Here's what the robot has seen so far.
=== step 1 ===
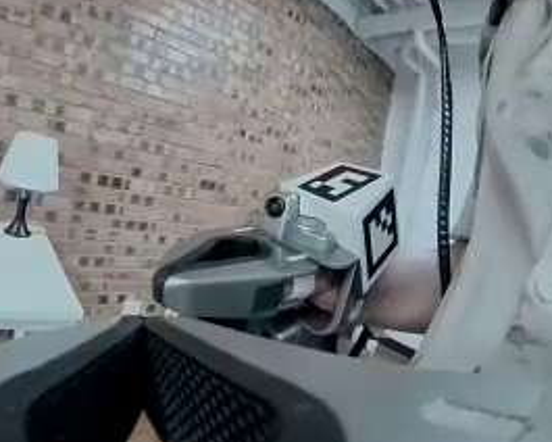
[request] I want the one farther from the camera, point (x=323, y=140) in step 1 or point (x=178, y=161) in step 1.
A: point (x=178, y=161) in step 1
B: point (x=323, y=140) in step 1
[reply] B
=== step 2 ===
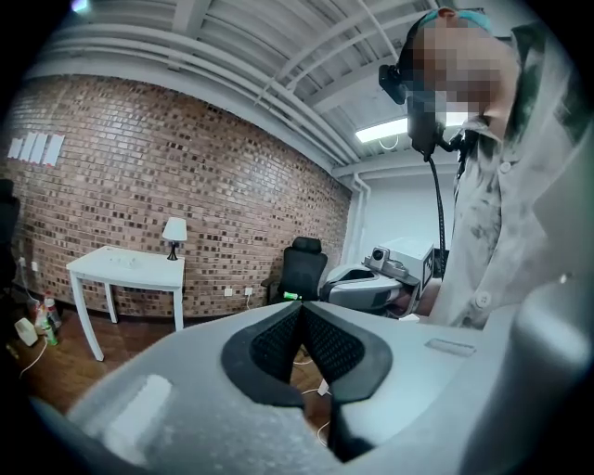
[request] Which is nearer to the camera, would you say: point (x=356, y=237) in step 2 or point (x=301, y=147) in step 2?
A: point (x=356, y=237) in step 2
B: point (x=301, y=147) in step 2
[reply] B
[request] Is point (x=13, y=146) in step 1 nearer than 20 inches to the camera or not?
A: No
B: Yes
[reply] A
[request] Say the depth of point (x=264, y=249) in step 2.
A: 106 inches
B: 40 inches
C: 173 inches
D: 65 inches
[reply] D
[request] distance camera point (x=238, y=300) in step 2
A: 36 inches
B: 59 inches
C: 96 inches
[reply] B
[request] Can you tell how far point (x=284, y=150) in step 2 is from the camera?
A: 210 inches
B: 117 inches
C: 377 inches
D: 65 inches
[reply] D
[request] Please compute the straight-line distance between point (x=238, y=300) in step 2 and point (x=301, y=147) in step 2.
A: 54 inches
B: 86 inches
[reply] B
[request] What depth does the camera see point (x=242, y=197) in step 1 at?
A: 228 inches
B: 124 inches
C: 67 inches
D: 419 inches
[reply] C
